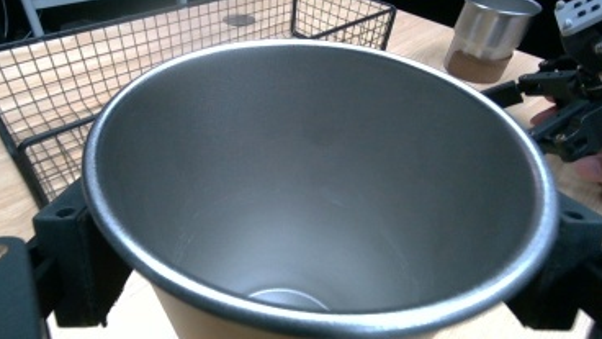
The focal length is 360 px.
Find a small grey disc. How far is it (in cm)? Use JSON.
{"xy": [239, 20], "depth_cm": 53.3}
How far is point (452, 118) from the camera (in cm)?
7.7
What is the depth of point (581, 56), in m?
0.25
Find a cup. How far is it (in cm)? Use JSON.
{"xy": [306, 184], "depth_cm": 11.8}
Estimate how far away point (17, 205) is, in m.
0.25
